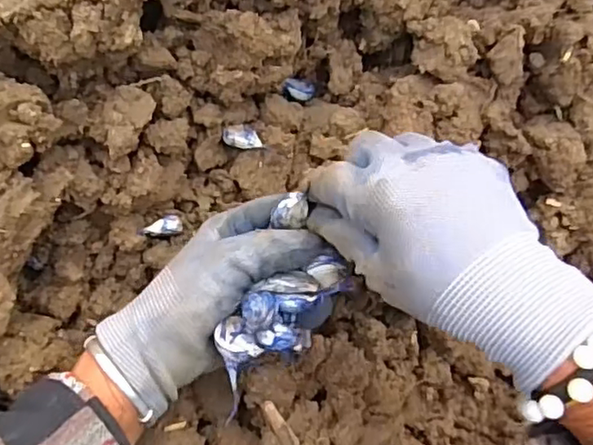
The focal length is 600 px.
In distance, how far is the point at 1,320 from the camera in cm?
31.7

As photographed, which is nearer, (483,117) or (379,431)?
(379,431)

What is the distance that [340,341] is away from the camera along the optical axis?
417mm

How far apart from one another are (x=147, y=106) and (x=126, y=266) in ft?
0.37

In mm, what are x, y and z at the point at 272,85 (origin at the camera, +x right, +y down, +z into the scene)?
(-17, -95, 412)

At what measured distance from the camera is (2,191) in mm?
308

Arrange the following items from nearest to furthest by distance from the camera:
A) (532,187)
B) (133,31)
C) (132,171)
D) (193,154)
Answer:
(133,31) < (132,171) < (193,154) < (532,187)

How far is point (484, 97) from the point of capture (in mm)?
460

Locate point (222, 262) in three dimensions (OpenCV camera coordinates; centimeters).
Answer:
(-3.9, 2.1, 31.2)

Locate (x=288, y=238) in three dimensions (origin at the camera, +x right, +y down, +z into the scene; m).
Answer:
(-0.005, 0.008, 0.321)

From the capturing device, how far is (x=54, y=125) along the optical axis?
0.31 metres

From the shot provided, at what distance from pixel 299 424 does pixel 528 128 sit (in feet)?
0.92

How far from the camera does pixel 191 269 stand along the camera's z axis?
1.030 ft

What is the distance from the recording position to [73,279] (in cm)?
37.5

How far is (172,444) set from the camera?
353 mm

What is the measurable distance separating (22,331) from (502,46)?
1.231 feet

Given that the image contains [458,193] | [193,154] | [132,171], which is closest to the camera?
[458,193]

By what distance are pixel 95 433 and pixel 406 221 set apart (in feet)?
0.58

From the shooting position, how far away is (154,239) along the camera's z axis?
403 millimetres

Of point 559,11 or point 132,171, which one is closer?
point 132,171

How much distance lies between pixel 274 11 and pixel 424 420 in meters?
0.32

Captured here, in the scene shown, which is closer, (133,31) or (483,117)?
(133,31)

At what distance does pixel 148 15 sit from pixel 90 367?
0.23m
